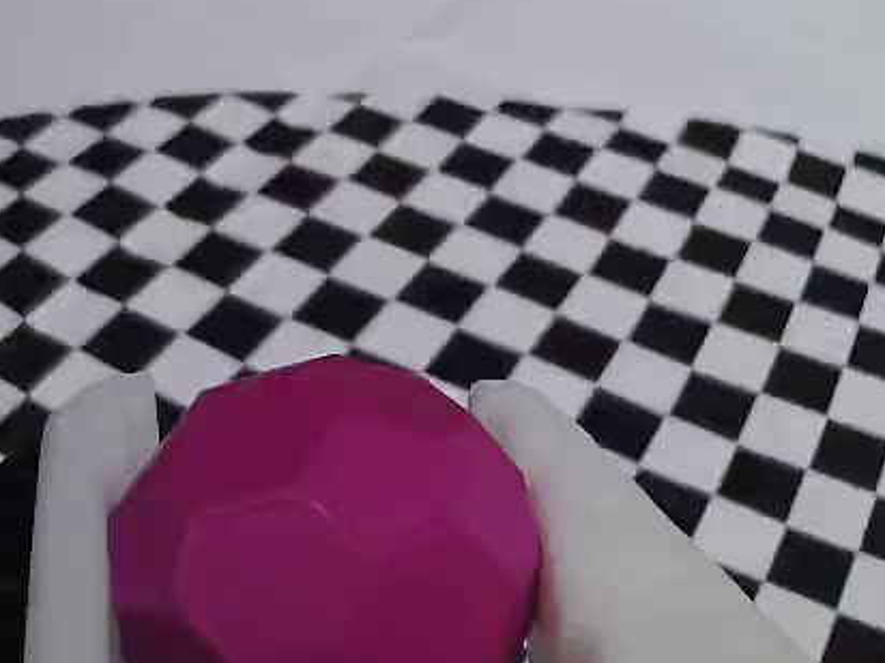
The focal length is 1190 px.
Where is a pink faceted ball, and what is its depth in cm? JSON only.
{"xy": [325, 541], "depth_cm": 8.1}
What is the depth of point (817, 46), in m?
0.449
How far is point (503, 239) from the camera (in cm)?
34.7
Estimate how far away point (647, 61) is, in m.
0.434
